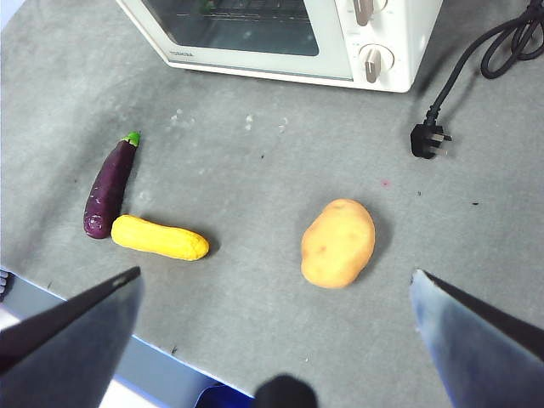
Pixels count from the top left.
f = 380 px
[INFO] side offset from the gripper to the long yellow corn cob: Left: 137 millimetres.
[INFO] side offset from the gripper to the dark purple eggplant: Left: 225 millimetres.
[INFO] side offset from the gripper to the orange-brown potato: Right: 57 millimetres.
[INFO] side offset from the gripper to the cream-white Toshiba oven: Right: 13 millimetres.
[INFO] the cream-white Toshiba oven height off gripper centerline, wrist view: Up: 91 millimetres.
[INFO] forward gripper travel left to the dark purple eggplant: 370 millimetres.
